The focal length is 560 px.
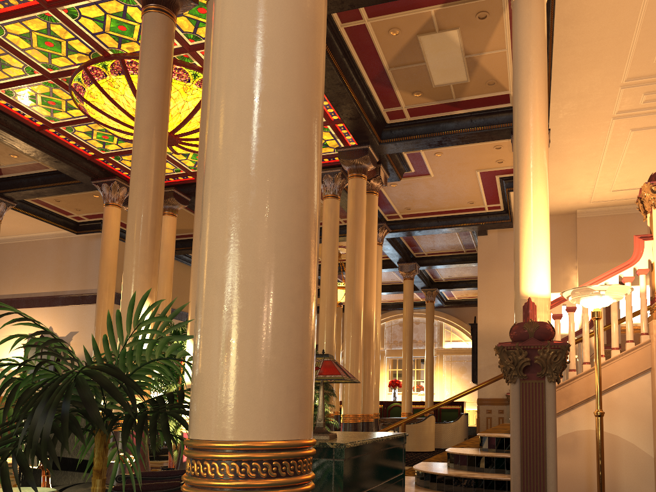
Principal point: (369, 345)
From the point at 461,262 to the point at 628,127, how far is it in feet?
28.1

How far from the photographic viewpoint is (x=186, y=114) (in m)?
9.01

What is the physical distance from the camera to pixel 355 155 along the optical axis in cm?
1037

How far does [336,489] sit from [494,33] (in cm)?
746

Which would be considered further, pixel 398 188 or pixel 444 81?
pixel 398 188

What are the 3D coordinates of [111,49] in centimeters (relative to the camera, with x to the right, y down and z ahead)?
(-384, -430, 810)

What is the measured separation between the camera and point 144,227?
230 inches

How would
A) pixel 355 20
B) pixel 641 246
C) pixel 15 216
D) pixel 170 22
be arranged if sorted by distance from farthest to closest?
pixel 15 216, pixel 355 20, pixel 170 22, pixel 641 246

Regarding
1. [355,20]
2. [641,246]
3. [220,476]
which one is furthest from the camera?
[355,20]

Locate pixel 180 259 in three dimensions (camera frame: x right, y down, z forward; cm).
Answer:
(-645, -289, 1869)

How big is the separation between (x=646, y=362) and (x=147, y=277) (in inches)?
198

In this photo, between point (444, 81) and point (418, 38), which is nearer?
point (418, 38)

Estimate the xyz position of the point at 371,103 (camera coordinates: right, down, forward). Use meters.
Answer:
(-0.07, -4.08, 9.40)

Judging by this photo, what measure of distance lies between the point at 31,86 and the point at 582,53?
8714mm

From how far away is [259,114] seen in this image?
5.07 ft

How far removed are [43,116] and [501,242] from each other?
36.4 feet

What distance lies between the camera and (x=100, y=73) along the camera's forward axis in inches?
330

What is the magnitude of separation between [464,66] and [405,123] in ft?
5.93

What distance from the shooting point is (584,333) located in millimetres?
5382

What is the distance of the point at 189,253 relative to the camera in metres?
17.7

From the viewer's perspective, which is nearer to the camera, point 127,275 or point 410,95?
point 127,275

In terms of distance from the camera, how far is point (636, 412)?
5.18 meters

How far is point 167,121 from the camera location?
242 inches
